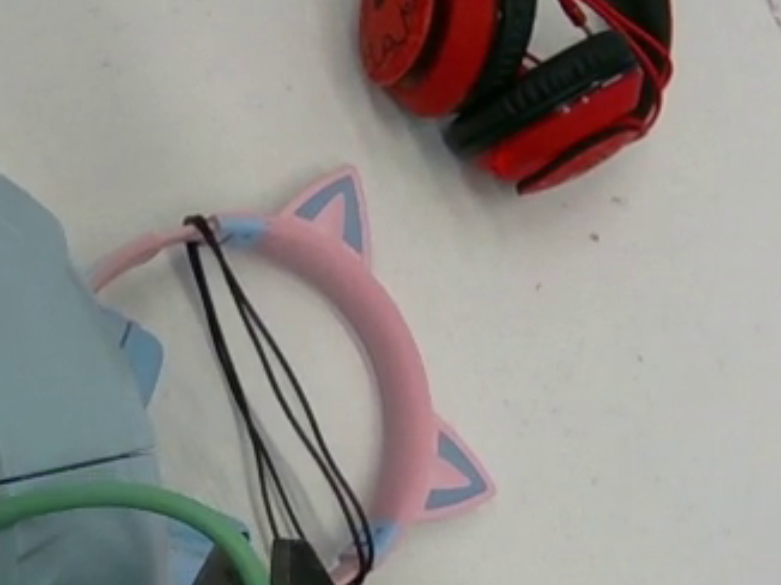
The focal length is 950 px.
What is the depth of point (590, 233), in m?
0.507
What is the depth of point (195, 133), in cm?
44.2
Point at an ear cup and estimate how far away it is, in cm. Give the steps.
Position in the image: (602, 58)
Opposite edges: (450, 141), (627, 46)
Apparent size = √((627 − 450)² + (141 − 46)²) = 201 px
True size ≈ 8.7 cm
Depth = focal length × true size ÷ apparent size = 950 × 8.7 ÷ 201 = 41.1 cm
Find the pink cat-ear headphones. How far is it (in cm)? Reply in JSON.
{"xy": [432, 478], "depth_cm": 43.8}
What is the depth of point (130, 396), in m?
0.154
